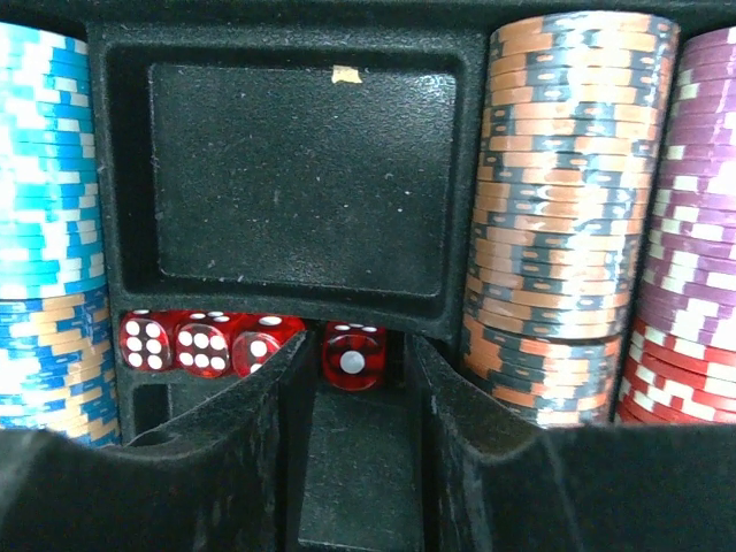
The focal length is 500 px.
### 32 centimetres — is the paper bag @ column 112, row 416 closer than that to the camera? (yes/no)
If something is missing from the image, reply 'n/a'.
n/a

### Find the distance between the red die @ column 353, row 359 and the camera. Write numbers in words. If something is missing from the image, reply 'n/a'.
Fifteen centimetres

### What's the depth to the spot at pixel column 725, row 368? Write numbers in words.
Eleven centimetres

